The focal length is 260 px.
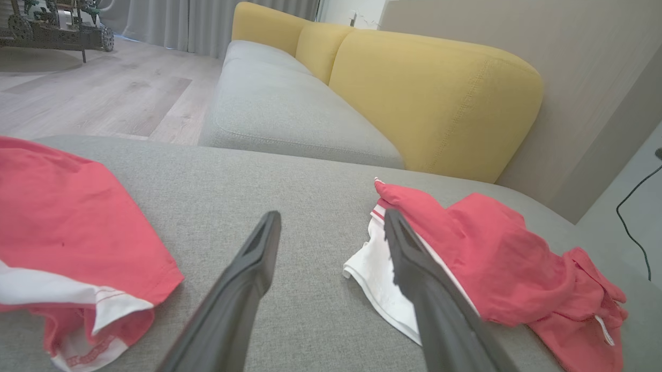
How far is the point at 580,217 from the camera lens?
0.843 metres

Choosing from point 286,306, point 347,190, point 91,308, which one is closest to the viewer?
point 91,308

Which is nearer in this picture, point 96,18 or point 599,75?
point 599,75

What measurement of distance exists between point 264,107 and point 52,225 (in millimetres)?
594

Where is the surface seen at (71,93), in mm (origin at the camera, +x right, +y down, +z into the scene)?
(-1372, -493, 1334)

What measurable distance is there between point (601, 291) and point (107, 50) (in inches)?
128.97

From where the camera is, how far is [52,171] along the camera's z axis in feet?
0.772

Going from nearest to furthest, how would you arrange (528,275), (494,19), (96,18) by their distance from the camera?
(528,275), (494,19), (96,18)

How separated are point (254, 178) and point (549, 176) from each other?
0.830 meters

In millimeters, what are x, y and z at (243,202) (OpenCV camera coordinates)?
(-103, 19, 308)

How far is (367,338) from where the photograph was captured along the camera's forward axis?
0.207 meters

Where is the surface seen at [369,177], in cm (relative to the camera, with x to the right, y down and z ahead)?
(6.8, -1.4, 46.3)

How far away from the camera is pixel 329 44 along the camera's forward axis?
1690mm

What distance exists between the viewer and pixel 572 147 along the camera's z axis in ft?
2.280

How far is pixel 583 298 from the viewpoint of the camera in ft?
0.913

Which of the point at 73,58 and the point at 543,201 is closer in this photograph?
the point at 543,201

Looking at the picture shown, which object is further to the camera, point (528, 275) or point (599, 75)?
point (599, 75)

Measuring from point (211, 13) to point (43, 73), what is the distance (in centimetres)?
213.7

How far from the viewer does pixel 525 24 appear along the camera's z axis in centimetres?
85.3

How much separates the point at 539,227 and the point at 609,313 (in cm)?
22.0

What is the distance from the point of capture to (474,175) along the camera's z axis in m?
0.814

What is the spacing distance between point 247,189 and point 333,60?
1.537 metres

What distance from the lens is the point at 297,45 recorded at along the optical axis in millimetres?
2620
